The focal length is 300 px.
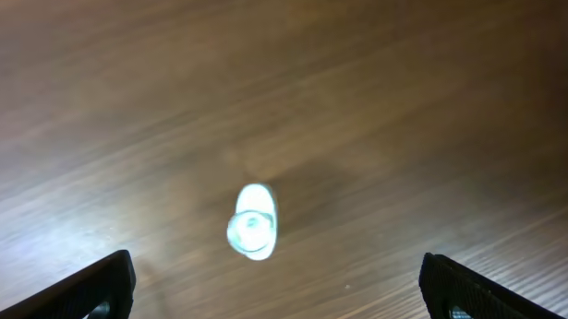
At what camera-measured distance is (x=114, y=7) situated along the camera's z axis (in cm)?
35.7

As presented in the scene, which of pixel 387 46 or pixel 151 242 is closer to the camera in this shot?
pixel 151 242

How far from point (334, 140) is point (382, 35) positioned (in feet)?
0.469

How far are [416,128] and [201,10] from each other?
29.2cm

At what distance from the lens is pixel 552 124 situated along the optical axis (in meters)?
0.352

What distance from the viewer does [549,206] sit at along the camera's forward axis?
1.126 feet

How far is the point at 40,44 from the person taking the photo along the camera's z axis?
1.153 ft

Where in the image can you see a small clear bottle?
(252,223)

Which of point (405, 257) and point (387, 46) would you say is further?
point (387, 46)

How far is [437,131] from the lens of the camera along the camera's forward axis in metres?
0.349

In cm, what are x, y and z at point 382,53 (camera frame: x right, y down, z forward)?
(11.9, -12.7, 35.7)

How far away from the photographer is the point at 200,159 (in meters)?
0.343

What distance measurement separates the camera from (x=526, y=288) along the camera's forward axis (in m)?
0.334

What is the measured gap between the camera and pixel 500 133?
35.0 centimetres

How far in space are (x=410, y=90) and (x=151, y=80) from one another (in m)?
0.306

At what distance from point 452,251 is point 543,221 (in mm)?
113

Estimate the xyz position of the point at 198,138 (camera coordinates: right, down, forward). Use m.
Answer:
(-0.099, -0.024, 0.345)
